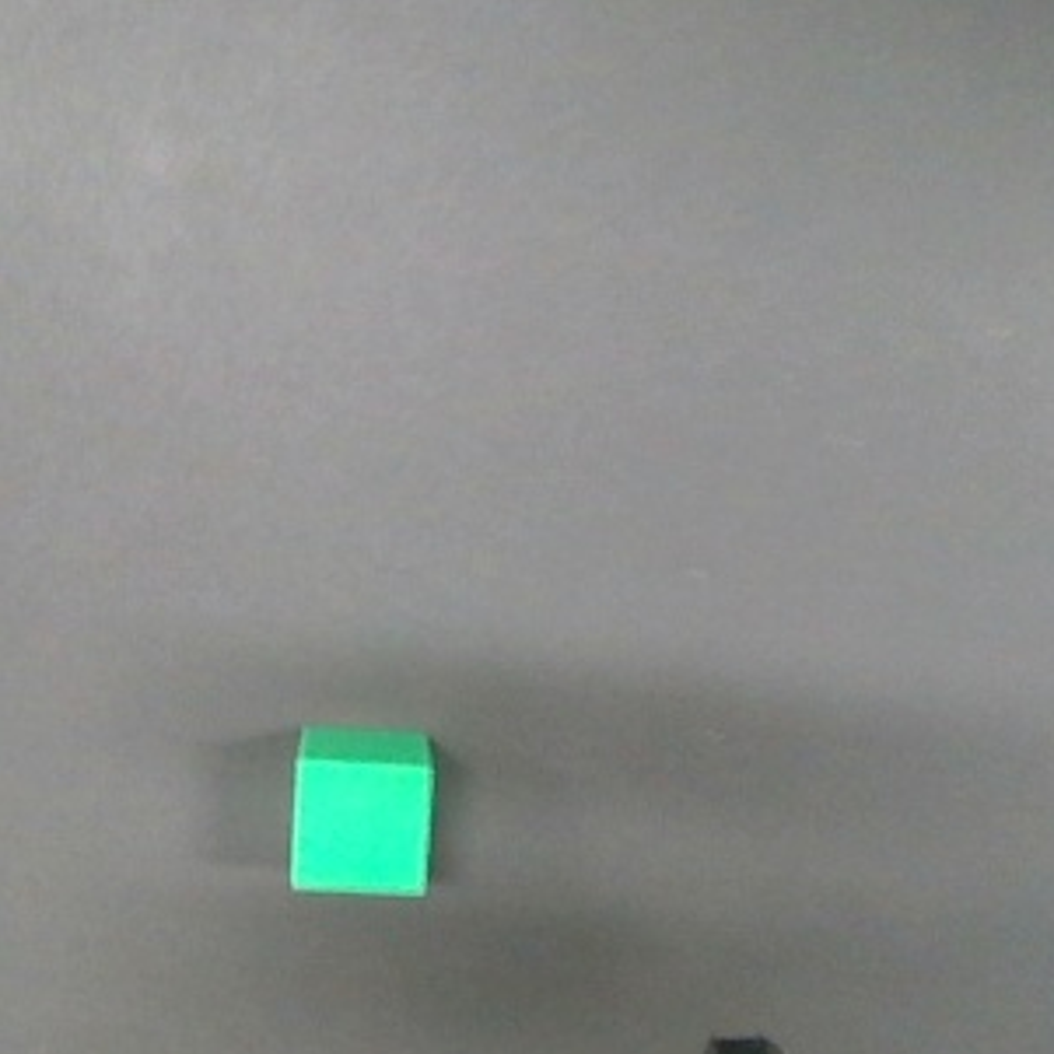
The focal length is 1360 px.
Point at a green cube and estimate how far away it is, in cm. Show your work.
Position in the image: (362, 779)
Endpoints: (358, 890), (366, 729)
Apparent size = √((366 − 358)² + (890 − 729)²) = 161 px
Physical size ≈ 4.3 cm
Distance from the camera = focal length × physical size / apparent size = 1360 × 4.3 / 161 = 36.3 cm
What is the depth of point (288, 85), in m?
0.349
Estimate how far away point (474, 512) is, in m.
0.370
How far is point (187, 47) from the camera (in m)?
0.347
